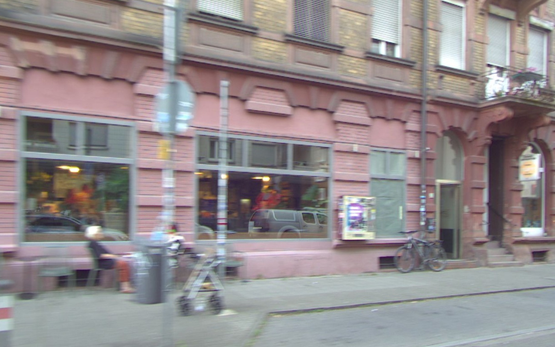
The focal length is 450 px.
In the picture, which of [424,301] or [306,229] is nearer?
[424,301]

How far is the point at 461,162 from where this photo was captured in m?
13.7

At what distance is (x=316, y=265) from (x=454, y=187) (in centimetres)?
562

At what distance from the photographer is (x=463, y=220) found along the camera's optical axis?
1347 centimetres

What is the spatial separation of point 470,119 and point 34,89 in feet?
37.6

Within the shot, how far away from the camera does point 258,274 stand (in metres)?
9.76

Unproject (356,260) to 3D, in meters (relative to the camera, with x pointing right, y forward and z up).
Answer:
(1.97, 11.18, -2.08)

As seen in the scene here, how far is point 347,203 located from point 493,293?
357 cm

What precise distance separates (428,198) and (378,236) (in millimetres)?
2004

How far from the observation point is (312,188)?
11227mm

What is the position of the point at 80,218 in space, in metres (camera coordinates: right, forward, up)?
(-4.05, 8.86, -0.87)

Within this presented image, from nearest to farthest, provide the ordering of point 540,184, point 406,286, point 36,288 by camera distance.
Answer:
1. point 36,288
2. point 406,286
3. point 540,184

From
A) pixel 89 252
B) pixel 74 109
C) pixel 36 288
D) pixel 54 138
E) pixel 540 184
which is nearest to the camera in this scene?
pixel 36 288

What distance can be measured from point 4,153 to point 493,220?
1367cm

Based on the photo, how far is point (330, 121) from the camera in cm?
1120

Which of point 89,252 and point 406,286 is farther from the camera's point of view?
point 406,286

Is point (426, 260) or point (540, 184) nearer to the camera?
point (426, 260)

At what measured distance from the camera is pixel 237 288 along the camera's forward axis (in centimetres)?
814

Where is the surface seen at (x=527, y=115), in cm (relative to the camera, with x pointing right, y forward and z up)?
(740, 1411, 163)

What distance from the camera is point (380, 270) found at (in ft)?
36.3

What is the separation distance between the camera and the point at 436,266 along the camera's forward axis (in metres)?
12.1

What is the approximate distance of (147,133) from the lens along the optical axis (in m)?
8.70

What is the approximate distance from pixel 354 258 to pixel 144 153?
225 inches
